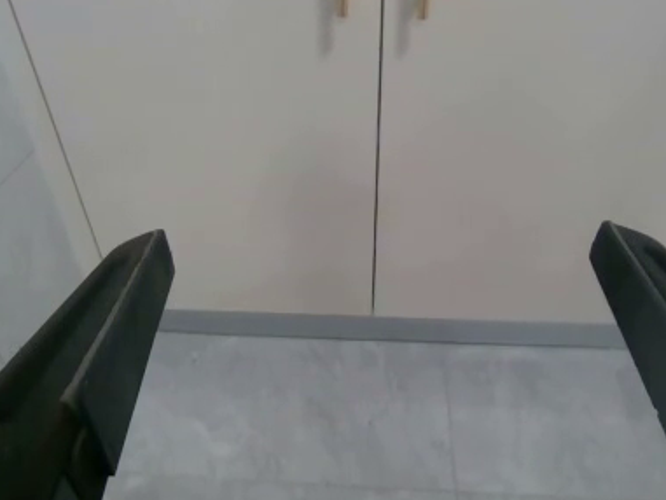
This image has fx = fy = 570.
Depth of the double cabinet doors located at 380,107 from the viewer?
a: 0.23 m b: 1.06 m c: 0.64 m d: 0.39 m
c
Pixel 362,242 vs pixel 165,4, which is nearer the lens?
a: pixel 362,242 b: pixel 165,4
b
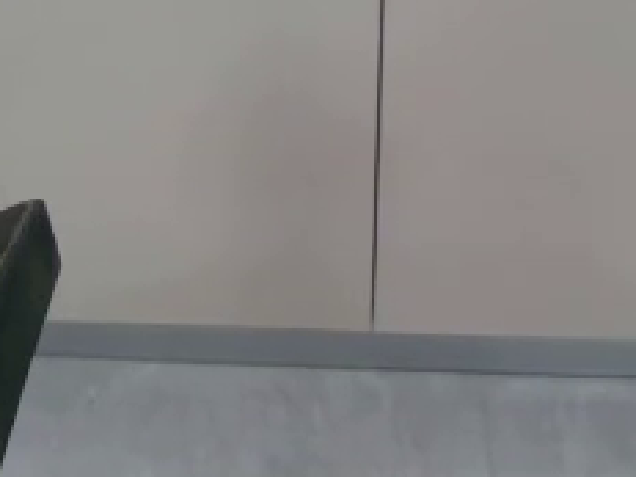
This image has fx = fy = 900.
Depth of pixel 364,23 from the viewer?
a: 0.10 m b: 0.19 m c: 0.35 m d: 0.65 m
d
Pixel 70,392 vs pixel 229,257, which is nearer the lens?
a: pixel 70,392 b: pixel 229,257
b
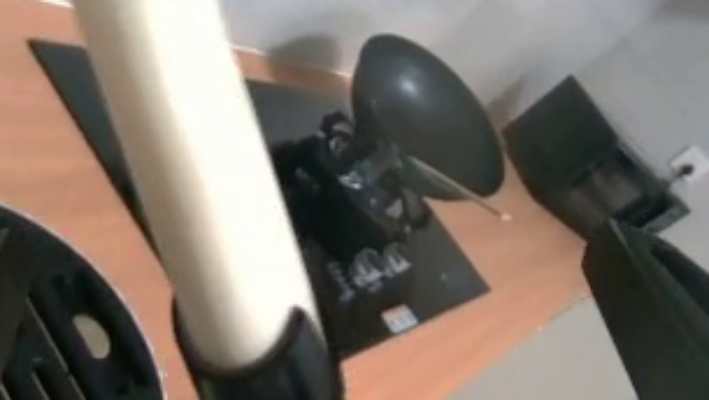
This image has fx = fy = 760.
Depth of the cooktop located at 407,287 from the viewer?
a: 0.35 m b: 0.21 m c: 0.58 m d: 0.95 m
d
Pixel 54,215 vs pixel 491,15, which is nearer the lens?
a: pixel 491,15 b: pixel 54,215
b
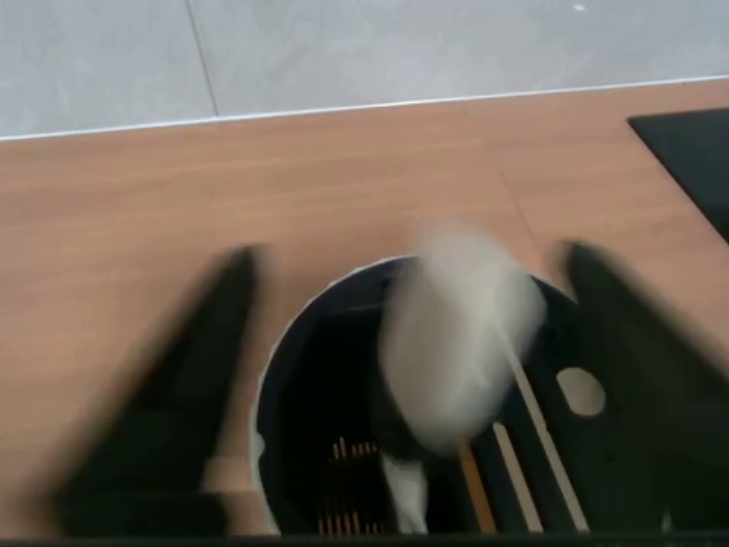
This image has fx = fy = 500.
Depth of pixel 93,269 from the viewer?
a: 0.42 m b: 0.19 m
a
